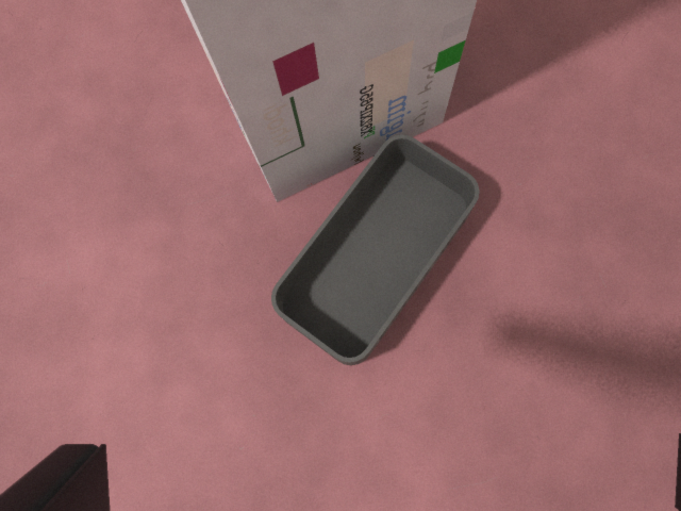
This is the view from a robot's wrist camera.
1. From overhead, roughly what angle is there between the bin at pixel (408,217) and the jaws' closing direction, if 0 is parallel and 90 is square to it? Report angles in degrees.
about 53°
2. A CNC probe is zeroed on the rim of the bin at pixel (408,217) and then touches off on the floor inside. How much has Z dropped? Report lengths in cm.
about 2.5 centimeters
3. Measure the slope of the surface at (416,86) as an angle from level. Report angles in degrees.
about 90°
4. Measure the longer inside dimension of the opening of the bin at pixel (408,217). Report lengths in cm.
about 10.4 centimeters
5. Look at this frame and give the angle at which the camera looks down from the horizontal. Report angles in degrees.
about 76°
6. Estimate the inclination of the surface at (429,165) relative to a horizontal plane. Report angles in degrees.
about 90°
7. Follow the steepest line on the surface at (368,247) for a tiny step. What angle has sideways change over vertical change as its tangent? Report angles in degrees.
about 90°
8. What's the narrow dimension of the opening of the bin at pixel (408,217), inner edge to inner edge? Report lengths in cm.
about 4.9 centimeters
